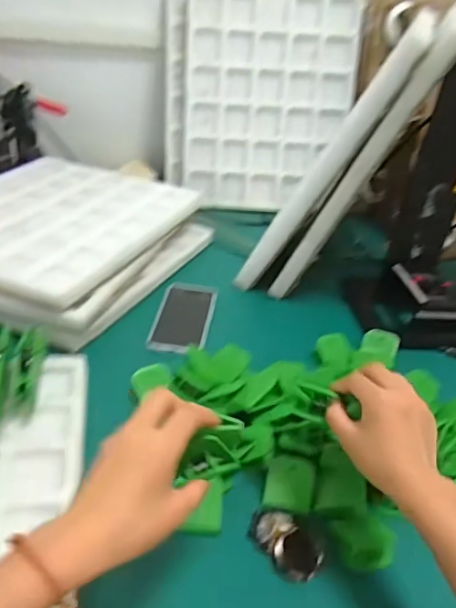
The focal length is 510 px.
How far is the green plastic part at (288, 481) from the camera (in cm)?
53.4
